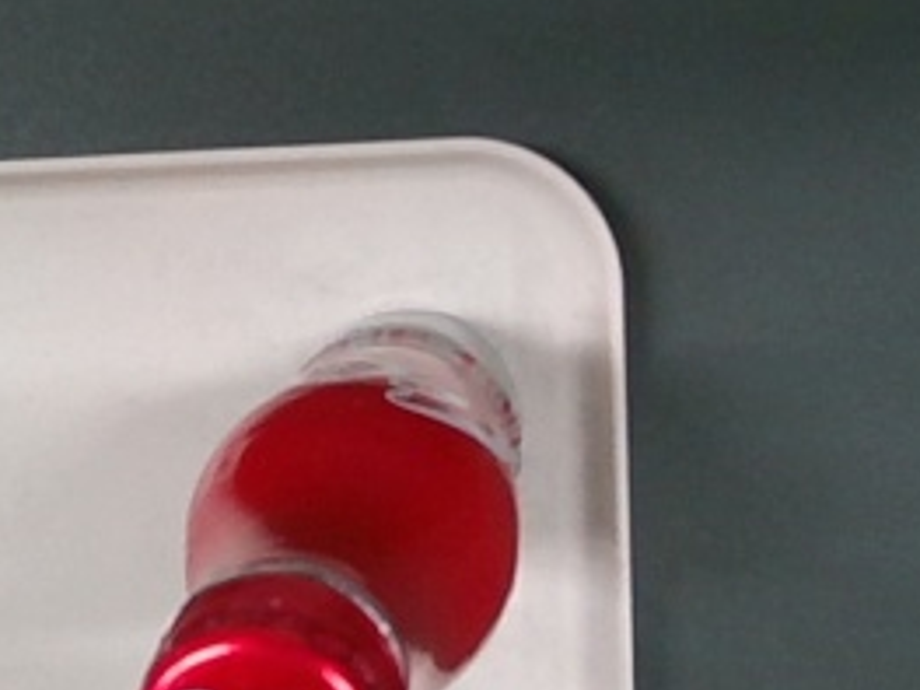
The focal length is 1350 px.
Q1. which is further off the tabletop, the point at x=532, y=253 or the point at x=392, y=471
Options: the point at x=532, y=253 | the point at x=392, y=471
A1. the point at x=392, y=471

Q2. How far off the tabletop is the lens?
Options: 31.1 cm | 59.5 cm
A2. 31.1 cm

